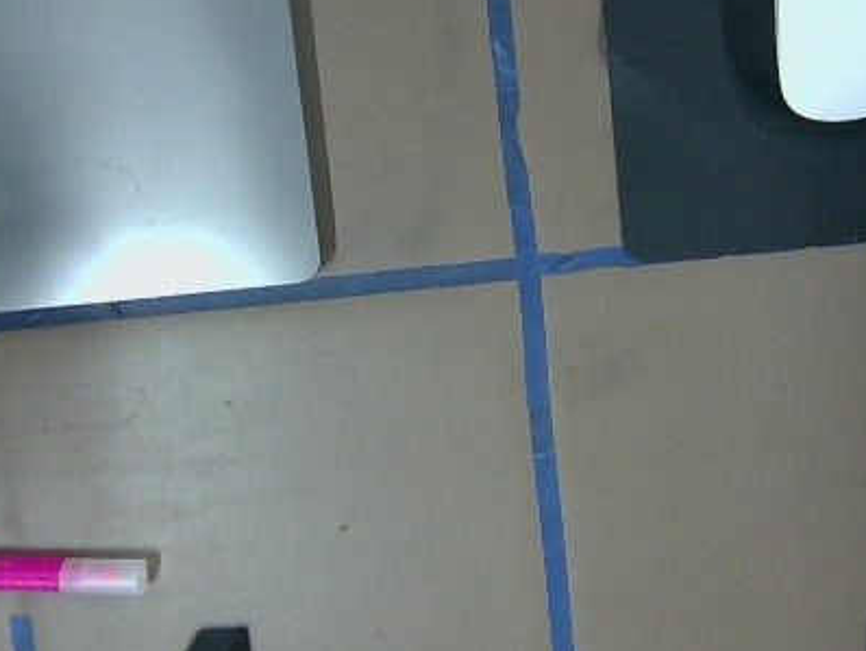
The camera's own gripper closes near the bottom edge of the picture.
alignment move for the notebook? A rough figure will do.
0.20 m left, 0.11 m up.

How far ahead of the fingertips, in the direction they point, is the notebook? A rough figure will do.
0.28 m.

